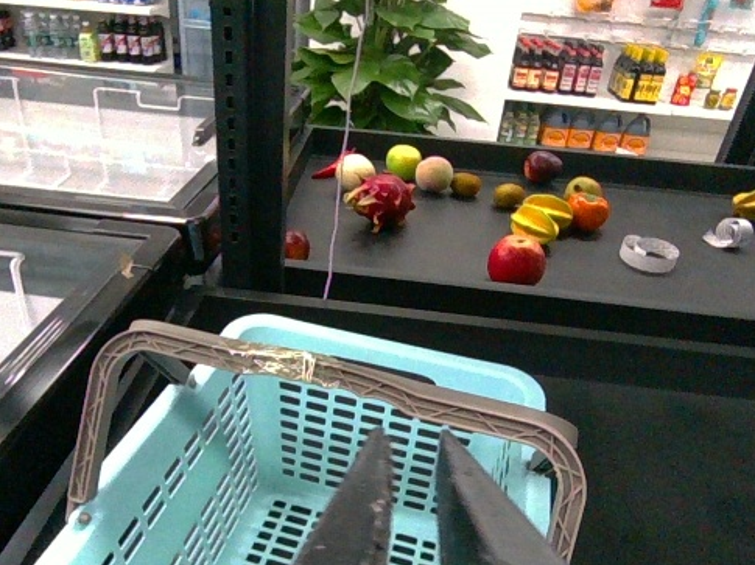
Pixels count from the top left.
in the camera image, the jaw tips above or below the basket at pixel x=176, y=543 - Above.
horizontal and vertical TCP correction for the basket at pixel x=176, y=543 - 14.4 centimeters to the left and 32.2 centimeters down.
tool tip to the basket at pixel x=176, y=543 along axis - 25.9 centimeters.
